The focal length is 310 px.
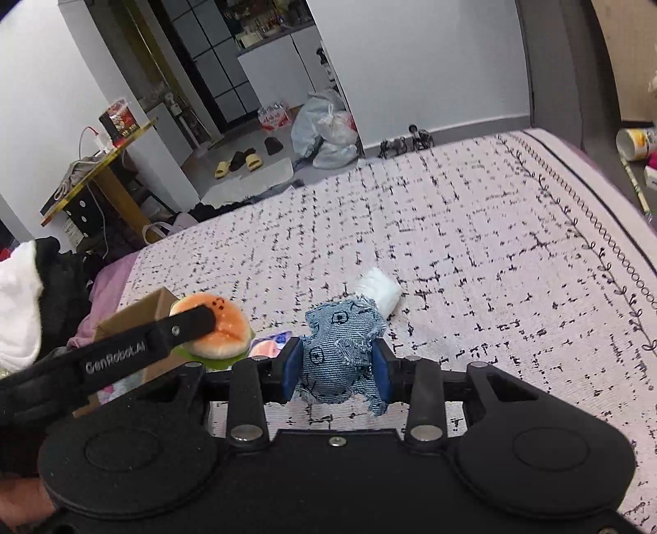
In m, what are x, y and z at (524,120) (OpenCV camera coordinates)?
(0.952, -0.770, 1.199)

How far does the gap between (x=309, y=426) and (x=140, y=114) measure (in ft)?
6.23

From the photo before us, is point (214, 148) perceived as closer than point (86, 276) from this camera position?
No

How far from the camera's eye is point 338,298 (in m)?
0.35

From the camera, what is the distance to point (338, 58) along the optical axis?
108.7 centimetres

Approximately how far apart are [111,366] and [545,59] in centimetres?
152.9

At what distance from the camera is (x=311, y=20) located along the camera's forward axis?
1.83 metres

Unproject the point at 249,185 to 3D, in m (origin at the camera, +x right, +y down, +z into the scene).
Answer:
(-0.517, -0.515, 1.715)

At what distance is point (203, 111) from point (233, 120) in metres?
0.35

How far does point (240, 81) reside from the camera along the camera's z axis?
2538 millimetres

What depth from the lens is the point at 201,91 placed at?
2564 millimetres

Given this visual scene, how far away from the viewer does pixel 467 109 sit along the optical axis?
1.22 metres

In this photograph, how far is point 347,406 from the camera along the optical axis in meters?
0.26

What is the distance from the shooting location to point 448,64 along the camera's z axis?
1068 millimetres

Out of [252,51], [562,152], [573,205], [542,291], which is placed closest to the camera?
[542,291]

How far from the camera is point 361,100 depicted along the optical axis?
4.067ft

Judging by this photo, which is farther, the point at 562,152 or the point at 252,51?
the point at 252,51

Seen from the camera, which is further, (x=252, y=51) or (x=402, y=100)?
(x=252, y=51)

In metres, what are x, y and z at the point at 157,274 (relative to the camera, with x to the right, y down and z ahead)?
(-0.371, 0.004, 0.555)

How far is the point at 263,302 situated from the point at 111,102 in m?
1.65

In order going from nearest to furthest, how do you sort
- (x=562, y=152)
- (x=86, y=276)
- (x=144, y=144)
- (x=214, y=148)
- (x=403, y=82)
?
(x=562, y=152) < (x=86, y=276) < (x=403, y=82) < (x=144, y=144) < (x=214, y=148)

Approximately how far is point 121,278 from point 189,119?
107.41 inches

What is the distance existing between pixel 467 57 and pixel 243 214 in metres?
1.23
